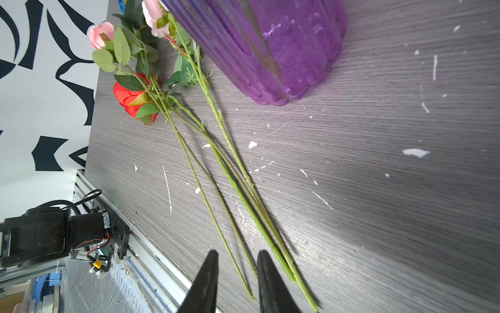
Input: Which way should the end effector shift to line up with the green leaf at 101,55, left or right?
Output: left
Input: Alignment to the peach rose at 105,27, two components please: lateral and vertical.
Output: left: 23.1 centimeters / up: 14.0 centimeters
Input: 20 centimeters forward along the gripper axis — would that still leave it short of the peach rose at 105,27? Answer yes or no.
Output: yes
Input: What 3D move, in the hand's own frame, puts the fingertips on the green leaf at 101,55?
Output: left: 23.8 centimeters / up: 9.9 centimeters / forward: 29.4 centimeters
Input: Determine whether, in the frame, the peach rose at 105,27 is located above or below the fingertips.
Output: above
